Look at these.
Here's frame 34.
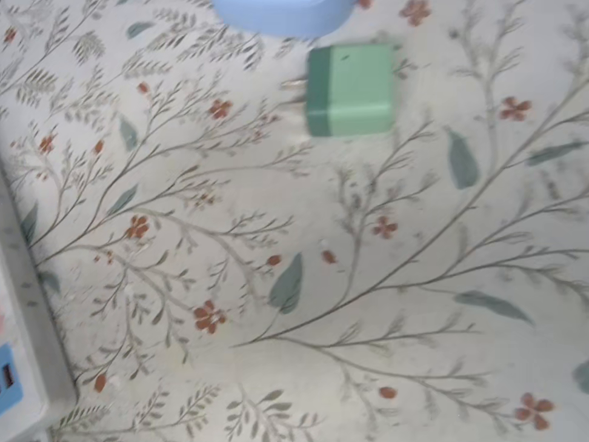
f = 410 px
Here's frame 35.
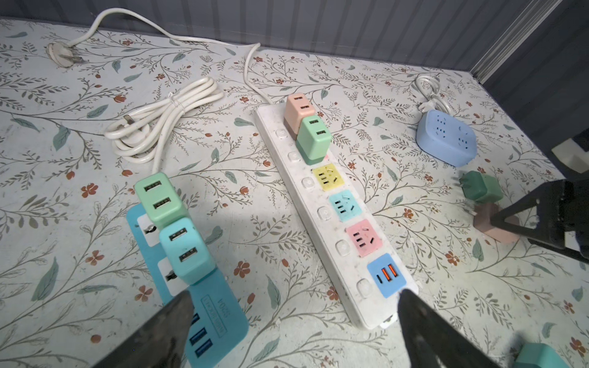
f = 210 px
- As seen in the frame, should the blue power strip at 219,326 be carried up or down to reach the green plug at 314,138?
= up
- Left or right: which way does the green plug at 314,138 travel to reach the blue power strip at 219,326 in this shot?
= left
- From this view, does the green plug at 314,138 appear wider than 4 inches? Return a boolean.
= False
